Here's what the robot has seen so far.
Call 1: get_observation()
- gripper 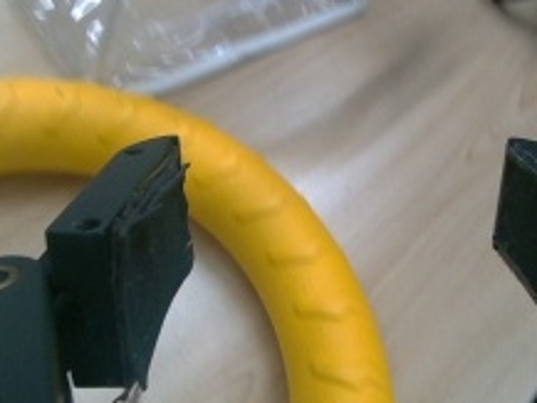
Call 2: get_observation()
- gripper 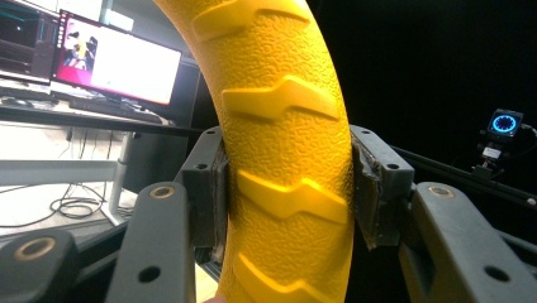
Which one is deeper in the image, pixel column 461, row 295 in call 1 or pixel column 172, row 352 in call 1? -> Pixel column 461, row 295 in call 1.
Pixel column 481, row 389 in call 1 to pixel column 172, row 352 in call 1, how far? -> Roughly 5.7 in.
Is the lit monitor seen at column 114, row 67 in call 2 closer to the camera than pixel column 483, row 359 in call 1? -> No.
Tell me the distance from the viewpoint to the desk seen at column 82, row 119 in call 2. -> Roughly 37.2 in.
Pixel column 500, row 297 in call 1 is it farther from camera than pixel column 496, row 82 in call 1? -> No.
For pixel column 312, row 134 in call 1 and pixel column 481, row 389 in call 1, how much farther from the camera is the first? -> Roughly 2.2 in.
